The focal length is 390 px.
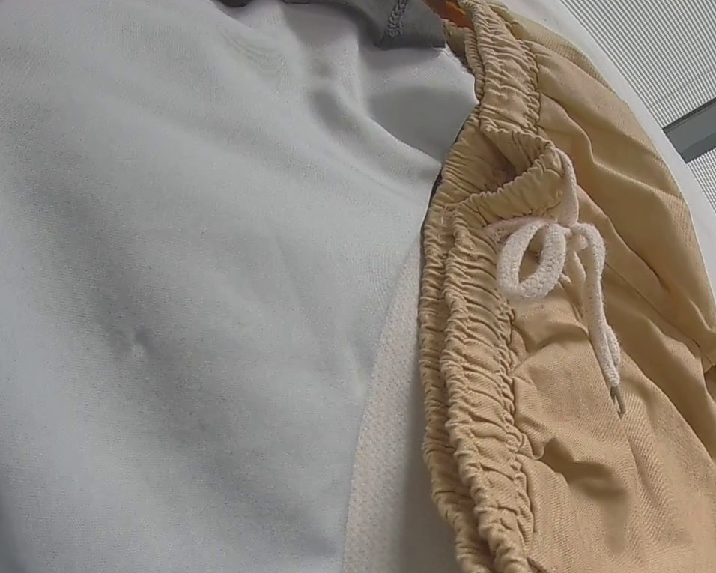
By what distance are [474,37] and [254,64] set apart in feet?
0.329

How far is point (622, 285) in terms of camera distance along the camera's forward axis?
17.4cm

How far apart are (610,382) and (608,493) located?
0.165ft

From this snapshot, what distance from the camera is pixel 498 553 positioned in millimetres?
63

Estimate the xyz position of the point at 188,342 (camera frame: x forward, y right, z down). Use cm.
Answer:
(7.0, -3.0, 0.9)

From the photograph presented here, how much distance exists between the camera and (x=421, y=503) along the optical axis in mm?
90

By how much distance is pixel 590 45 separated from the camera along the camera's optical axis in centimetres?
67.9

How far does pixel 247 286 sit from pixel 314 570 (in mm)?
58

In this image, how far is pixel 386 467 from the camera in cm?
9.2

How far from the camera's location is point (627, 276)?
173mm

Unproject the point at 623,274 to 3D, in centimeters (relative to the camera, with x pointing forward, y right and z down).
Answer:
(17.2, 13.5, -1.2)

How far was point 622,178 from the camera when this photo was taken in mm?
156

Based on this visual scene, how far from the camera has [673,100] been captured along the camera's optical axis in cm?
101.8

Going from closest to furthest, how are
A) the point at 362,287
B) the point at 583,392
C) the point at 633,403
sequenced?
the point at 362,287
the point at 583,392
the point at 633,403

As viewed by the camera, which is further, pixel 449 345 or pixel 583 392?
pixel 583 392

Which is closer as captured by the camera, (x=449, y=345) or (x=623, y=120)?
(x=449, y=345)

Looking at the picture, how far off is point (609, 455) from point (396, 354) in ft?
0.303

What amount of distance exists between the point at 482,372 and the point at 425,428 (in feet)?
0.074

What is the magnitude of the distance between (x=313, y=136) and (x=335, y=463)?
0.272ft

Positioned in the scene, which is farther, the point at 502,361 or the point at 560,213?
the point at 560,213

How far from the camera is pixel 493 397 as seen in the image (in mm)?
98

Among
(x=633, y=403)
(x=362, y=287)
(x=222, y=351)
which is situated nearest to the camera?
(x=222, y=351)

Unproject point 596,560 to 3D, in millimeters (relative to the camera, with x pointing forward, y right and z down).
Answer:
(89, 74, 90)
